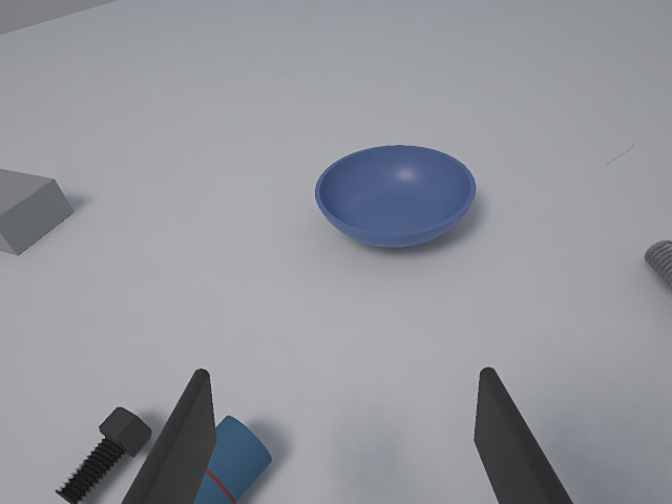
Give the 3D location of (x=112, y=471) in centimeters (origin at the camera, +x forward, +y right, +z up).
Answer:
(19.6, -9.5, -9.4)

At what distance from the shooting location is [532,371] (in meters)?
0.212

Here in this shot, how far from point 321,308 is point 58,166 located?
304 millimetres

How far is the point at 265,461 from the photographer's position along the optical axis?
0.178 meters

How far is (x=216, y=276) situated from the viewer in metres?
0.281

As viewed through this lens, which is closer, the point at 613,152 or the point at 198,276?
the point at 198,276

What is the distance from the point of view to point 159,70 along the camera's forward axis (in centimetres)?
57.1

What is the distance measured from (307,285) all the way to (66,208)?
8.06 inches

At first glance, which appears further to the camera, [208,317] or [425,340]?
[208,317]

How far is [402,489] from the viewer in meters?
0.180

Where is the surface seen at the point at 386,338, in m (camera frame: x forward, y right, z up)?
(0.234, 0.026, -0.044)

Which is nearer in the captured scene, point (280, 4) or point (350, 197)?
point (350, 197)

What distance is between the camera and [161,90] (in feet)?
1.706

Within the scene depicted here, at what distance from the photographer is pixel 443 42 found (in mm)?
547

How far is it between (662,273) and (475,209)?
11.0 centimetres

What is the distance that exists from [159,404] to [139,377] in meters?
0.022

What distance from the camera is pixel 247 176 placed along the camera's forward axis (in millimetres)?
364
